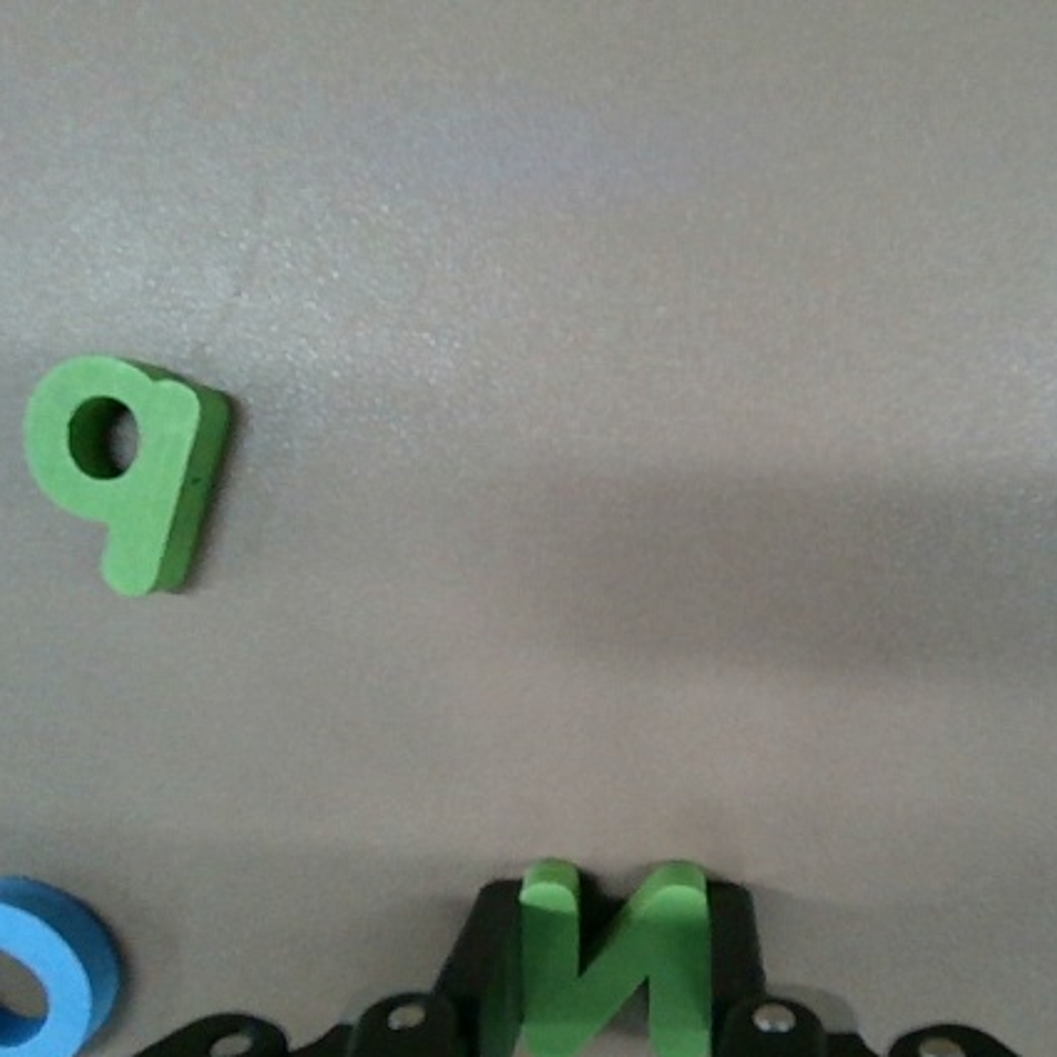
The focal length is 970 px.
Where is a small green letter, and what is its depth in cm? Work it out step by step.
Position in the image: (150, 503)
Edges: (27, 450), (206, 499)
Span in the image = sqrt((206 - 27)^2 + (499 - 450)^2) = 186 px
True span: about 2.5 cm
Depth = focal length * true span / span in the image = 970 * 2.5 / 186 = 13.0 cm
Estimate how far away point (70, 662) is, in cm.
15.0
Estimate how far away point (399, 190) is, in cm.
13.7
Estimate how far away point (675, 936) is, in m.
0.145
